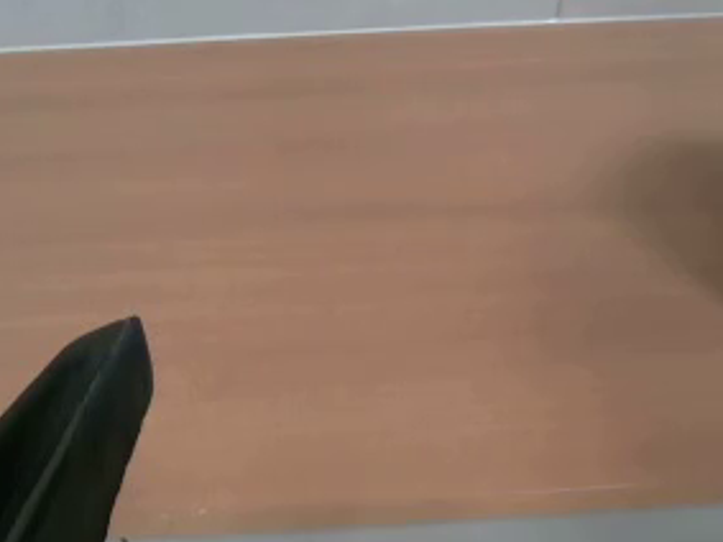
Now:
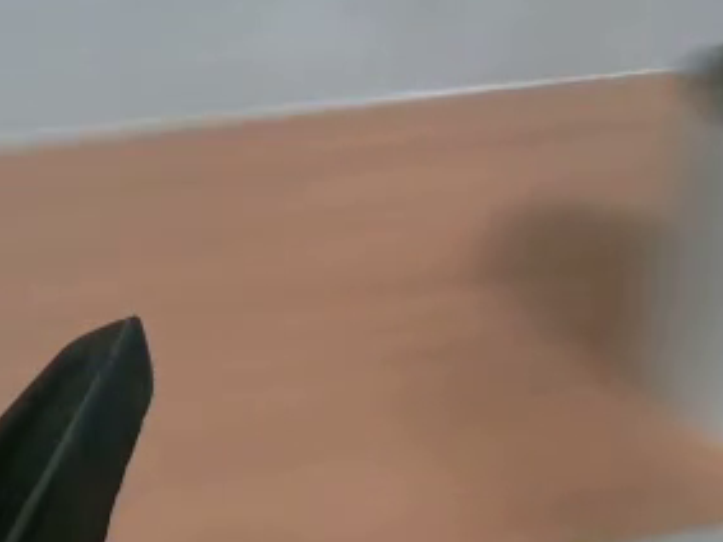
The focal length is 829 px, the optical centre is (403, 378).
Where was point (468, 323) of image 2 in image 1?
[583, 254]
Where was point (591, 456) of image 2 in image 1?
[710, 401]
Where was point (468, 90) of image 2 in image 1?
[601, 22]
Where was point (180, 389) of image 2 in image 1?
[272, 297]
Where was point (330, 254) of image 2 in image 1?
[441, 175]
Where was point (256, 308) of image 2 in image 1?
[359, 223]
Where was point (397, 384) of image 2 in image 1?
[501, 310]
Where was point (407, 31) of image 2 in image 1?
out of view
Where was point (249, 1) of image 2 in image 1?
out of view
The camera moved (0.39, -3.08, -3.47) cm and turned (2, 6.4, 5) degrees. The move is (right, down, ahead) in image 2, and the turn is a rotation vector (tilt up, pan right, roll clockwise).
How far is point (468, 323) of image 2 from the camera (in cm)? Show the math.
In image 1: (583, 254)
Lens distortion: small
With the camera's turn undone = (583, 254) rotated by (-2, -6.4, -5) degrees = (478, 274)
Parallax in y = 274 − 323 = -49 px
Pixels from centre = 274 − 378 = -104 px
Depth = (focal length × move down − pixels from centre × move ahead) / parallax = (829 × (-3.08) − (-104) × (-3.47)) / (-49) = (-2553.32 − 360.88) / (-49) = -2914.2 / (-49) = 59.5 cm
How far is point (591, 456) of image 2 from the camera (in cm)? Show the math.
In image 1: (710, 401)
Lens distortion: small
With the camera's turn undone = (710, 401) rotated by (-2, -6.4, -5) degrees = (611, 407)
Parallax in y = 407 − 456 = -49 px
Pixels from centre = 407 − 378 = 29 px
Depth = (focal length × move down − pixels from centre × move ahead) / parallax = (829 × (-3.08) − 29 × (-3.47)) / (-49) = (-2553.32 − (-100.63)) / (-49) = -2452.69 / (-49) = 50.1 cm
